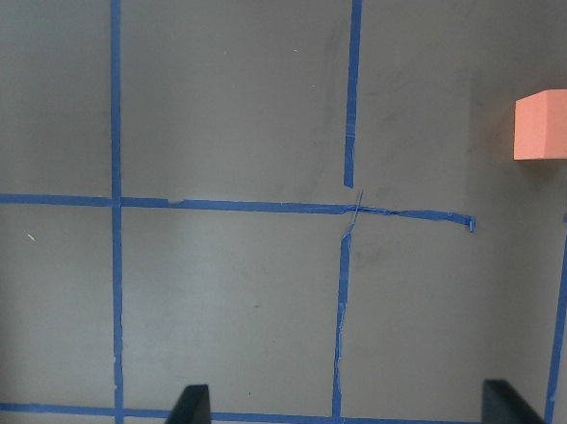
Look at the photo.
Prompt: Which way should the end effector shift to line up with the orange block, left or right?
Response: Right.

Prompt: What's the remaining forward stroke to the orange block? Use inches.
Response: 10.1 inches.

